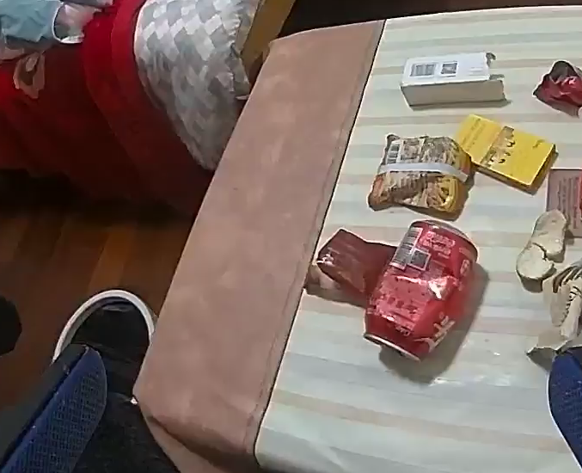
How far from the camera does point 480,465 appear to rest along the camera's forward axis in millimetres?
365

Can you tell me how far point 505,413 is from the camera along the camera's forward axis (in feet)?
1.23

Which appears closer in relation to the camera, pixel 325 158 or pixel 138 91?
pixel 325 158

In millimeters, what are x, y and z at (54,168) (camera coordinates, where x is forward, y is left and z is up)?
(1253, 603, 162)

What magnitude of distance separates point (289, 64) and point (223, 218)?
9.61 inches

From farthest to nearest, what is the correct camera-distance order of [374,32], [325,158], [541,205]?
1. [374,32]
2. [325,158]
3. [541,205]

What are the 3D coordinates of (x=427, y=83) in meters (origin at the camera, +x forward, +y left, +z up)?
(0.530, -0.143, 0.159)

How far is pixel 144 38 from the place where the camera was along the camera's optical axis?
0.84 meters

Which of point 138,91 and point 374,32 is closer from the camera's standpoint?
point 374,32

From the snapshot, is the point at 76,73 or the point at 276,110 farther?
the point at 76,73

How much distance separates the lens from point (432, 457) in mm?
385

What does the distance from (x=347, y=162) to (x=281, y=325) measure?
18.9 cm

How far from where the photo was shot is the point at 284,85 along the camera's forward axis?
26.87 inches

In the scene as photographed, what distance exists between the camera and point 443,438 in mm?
389

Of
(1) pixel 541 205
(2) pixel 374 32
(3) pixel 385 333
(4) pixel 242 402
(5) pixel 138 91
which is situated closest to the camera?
(3) pixel 385 333

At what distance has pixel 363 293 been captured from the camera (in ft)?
1.52

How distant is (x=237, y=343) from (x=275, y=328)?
4.3cm

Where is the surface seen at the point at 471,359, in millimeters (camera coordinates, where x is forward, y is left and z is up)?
(410, -146, -102)

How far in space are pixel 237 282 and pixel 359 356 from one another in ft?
0.54

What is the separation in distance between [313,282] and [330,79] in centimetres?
27.7

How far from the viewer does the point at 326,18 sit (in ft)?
4.74

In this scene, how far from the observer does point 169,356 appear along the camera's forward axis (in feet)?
1.81

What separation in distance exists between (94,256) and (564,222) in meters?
1.24
